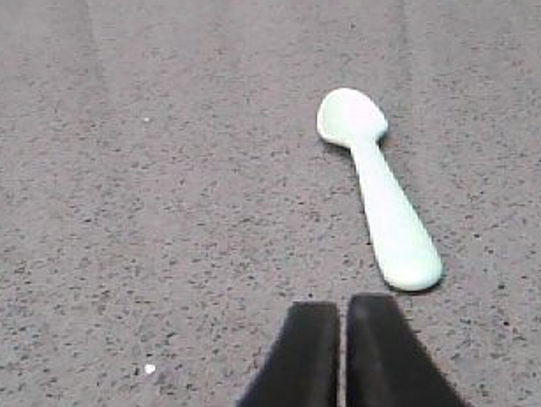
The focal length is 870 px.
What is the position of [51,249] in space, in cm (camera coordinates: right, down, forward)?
(-8.7, 1.8, 36.4)

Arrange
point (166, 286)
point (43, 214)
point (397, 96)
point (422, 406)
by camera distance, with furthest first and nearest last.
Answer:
point (397, 96) > point (43, 214) > point (166, 286) > point (422, 406)

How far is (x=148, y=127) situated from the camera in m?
0.457

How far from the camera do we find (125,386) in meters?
0.285

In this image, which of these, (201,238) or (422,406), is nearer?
(422,406)

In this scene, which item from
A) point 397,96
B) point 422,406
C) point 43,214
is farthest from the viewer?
point 397,96

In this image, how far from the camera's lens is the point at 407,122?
0.426 meters

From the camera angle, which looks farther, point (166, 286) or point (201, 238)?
point (201, 238)

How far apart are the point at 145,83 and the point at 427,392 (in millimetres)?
439

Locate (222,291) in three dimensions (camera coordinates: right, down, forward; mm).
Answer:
(-17, 32, 323)

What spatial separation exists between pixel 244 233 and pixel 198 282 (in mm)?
35

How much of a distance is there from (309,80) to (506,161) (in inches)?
5.75

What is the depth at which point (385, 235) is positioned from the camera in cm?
32.8

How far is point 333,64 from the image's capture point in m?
0.506

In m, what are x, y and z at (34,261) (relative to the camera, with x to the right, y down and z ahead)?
(-0.092, 0.022, 0.357)

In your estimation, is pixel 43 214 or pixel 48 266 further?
pixel 43 214

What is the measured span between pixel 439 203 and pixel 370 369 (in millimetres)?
265

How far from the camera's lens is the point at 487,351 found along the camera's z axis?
27.6 centimetres

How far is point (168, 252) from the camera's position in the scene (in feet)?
1.149

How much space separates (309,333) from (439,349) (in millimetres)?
183

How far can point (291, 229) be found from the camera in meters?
0.352

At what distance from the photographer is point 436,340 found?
0.930ft

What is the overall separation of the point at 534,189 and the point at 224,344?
0.484 feet
